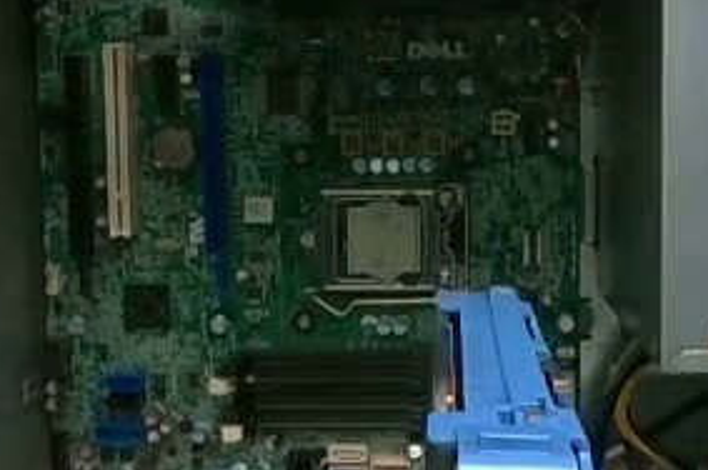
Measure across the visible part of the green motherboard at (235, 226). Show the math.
True size ≈ 24.4 cm
Opposite edges: (47, 230), (582, 221)
Apparent size = √((582 − 47)² + (230 − 221)²) = 535 px
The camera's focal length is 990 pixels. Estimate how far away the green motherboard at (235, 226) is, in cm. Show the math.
Depth = focal length × true size ÷ apparent size = 990 × 24.4 ÷ 535 = 45.2 cm
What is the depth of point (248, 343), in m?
0.452
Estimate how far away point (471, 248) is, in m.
0.447
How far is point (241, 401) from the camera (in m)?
0.449
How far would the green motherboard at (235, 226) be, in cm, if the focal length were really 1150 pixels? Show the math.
Depth = focal length × true size ÷ apparent size = 1150 × 24.4 ÷ 535 = 52.4 cm
